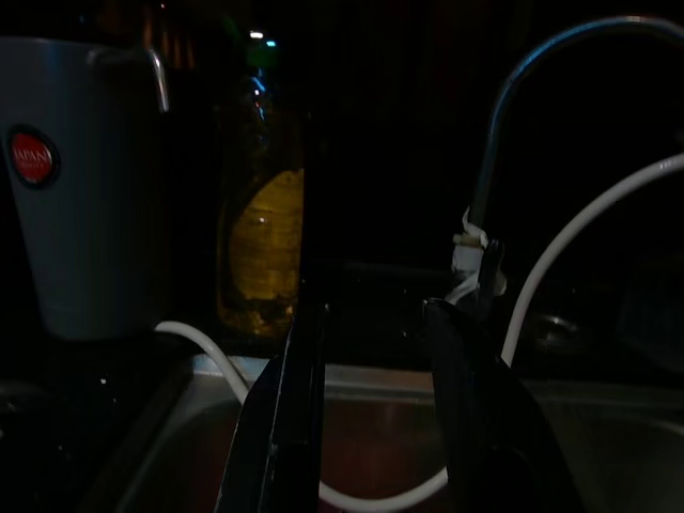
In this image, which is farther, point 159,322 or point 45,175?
point 159,322

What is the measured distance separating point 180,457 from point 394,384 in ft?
0.624

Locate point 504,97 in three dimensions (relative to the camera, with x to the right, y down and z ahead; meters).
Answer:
(0.135, -0.123, 0.361)

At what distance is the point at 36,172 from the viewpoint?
32.2cm

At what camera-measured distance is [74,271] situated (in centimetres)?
34.8

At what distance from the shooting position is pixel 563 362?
1.336 feet

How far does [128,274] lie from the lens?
14.36 inches

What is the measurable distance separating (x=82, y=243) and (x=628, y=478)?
1.672 feet

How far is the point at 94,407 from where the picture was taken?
0.974 ft

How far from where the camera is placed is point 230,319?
16.84 inches

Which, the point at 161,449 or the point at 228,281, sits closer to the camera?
the point at 161,449

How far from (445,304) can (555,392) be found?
1.172 ft

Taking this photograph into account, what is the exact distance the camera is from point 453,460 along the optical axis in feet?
0.246

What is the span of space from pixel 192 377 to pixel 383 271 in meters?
0.220

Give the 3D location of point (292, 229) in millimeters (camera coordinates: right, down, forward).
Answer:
(-49, -14, 403)

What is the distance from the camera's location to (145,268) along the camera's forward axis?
375mm

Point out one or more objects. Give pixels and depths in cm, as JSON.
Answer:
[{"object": "faucet", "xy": [497, 113], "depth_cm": 36.7}]
